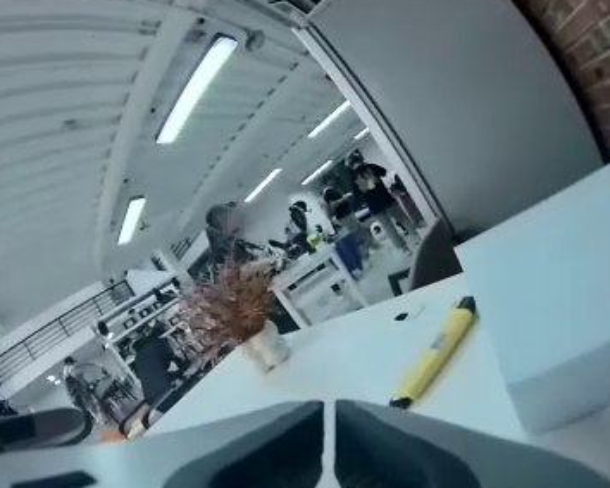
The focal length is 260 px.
real distance the yellow marker at [433, 350] to the spot at pixel [333, 342] (cm):
24.4
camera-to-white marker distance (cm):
white marker not visible
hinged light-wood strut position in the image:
no hinged light-wood strut in view
